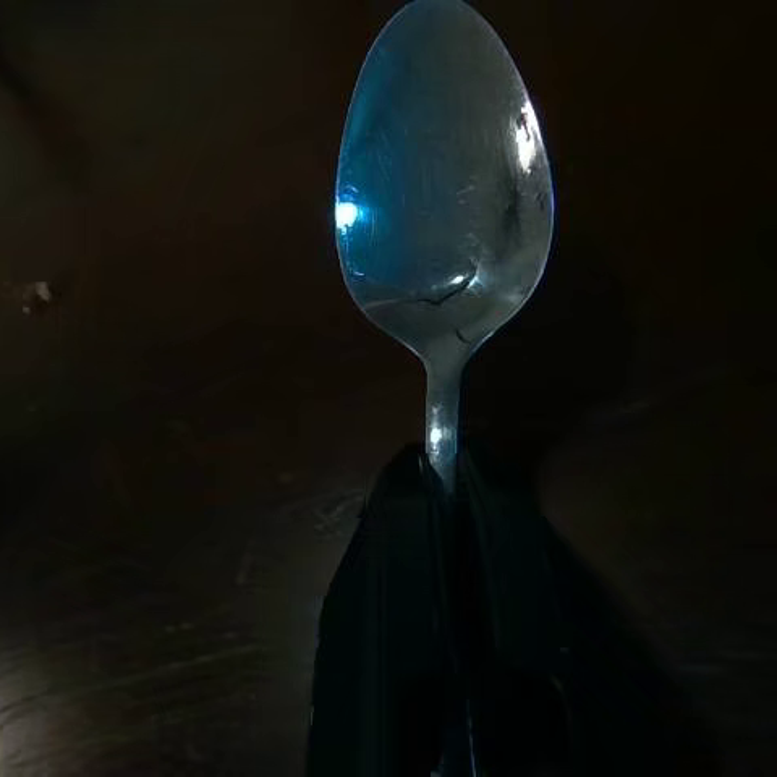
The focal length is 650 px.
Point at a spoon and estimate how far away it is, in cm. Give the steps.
Pixel: (442, 211)
Opposite edges: (339, 247), (549, 247)
Apparent size = 549 - 339 = 210 px
Real size ≈ 3.8 cm
Distance from the camera = focal length * real size / apparent size = 650 * 3.8 / 210 = 11.8 cm
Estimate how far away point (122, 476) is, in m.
0.148
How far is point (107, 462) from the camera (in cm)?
15.2
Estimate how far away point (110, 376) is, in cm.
16.7
